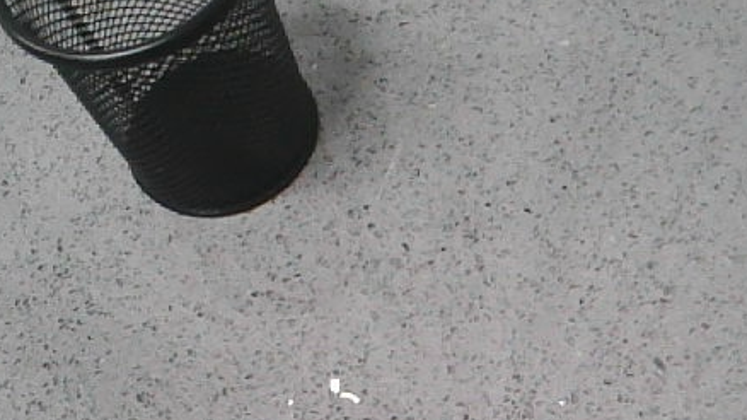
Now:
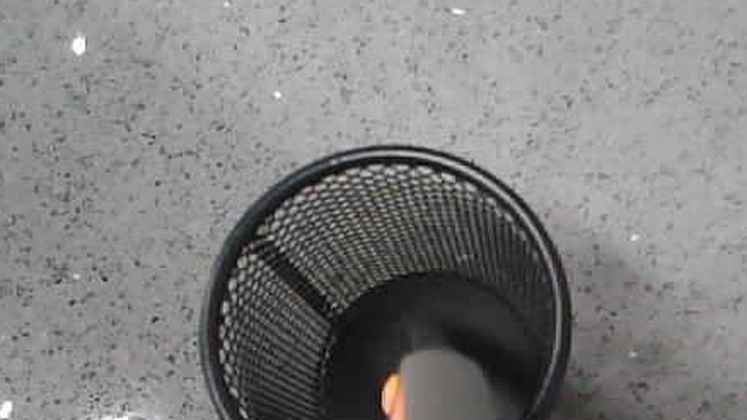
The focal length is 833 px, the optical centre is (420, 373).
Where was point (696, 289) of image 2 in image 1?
[402, 8]
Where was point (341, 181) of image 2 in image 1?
out of view
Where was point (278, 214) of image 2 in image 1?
out of view
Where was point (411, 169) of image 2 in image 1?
out of view
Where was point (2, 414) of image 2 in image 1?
out of view
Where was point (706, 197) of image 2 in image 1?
out of view
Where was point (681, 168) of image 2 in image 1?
out of view
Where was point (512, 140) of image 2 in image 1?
out of view
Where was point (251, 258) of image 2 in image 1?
out of view
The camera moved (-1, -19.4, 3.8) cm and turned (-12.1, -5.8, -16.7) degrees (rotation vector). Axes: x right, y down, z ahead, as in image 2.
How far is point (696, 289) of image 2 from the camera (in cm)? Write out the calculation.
In image 1: (402, 8)
Lens distortion: small
Without the rotation = (402, 8) rotated by (12.1, 5.8, 16.7) degrees = (637, -204)
Parallax in y = -204 - 289 = -493 px
Pixels from centre = -204 - 373 = -577 px
Depth = (focal length · move down - pixels from centre · move ahead) / parallax = (833 · (-19.4) - (-577) · 3.8) / (-493) = (-16160.2 - (-2192.6)) / (-493) = -13967.6 / (-493) = 28.3 cm
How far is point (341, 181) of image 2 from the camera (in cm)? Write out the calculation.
In image 1: out of view, so can't triangulate
Depth ≈ 21.5 cm
